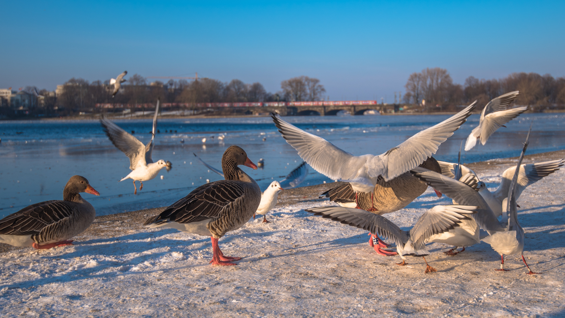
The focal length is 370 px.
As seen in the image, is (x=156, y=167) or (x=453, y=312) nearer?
(x=453, y=312)

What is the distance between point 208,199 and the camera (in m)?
4.25

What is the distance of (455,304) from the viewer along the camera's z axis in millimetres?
3131

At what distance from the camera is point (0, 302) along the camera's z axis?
3.32 meters

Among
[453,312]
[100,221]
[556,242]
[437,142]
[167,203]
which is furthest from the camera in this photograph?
[167,203]

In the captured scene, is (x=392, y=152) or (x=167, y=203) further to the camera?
(x=167, y=203)

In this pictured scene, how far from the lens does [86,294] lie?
3473 millimetres

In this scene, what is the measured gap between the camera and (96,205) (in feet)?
26.3

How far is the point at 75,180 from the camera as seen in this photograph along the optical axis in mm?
5461

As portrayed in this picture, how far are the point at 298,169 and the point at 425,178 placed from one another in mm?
3561

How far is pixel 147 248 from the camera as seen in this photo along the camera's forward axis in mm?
4848

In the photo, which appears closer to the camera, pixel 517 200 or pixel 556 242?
pixel 556 242

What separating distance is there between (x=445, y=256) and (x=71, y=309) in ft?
13.0

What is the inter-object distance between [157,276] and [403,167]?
9.33 ft

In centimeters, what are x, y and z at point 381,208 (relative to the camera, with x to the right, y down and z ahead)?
(126, 63, 478)

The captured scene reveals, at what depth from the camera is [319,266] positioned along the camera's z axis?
4.16 metres

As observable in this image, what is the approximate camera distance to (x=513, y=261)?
4168mm

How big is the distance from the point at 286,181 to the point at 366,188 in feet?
8.41

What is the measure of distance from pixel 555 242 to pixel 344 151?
2889 millimetres

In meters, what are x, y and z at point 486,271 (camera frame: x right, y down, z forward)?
(2.11, 1.17, 3.88)

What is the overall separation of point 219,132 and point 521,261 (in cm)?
4027

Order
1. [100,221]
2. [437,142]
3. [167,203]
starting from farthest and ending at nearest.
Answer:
1. [167,203]
2. [100,221]
3. [437,142]

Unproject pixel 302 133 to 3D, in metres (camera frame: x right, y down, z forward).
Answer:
(0.24, -0.32, 4.68)
